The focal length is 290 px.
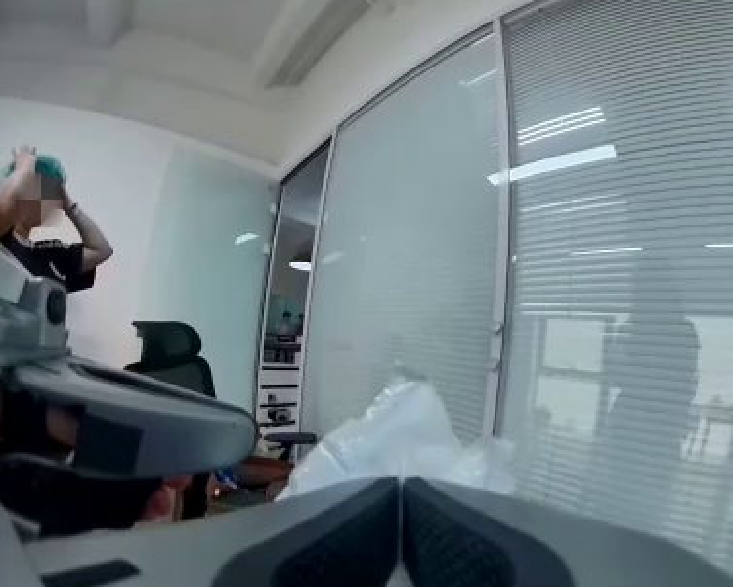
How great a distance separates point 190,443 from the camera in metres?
0.097

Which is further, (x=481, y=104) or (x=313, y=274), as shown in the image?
(x=313, y=274)

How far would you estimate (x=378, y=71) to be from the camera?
150.6 cm

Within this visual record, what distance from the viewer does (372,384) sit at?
1.073 m

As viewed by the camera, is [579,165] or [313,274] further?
[313,274]

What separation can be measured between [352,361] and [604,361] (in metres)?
0.909

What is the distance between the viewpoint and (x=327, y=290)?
4.778ft

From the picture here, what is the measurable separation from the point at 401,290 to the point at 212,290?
1.650 m

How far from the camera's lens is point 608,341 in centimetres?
50.0

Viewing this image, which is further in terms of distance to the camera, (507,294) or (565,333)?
(507,294)

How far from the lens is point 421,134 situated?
112.2 centimetres

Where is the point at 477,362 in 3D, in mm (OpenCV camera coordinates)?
(302, 186, 747)

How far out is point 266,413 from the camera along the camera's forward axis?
7.784ft

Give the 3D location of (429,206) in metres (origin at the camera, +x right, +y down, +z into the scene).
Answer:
(0.215, -0.308, 1.008)

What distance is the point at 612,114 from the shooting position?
1.807 ft

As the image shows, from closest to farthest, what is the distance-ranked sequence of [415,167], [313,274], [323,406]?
1. [415,167]
2. [323,406]
3. [313,274]

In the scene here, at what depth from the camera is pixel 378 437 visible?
0.123m

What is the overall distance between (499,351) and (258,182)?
2.338 meters

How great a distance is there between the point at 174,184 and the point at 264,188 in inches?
27.92

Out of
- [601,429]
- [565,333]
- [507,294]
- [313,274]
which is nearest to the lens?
[601,429]

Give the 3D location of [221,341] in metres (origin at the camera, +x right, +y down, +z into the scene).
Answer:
(-1.096, 0.341, 2.109)

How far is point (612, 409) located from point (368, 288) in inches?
36.46

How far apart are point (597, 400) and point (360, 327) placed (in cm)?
87.1
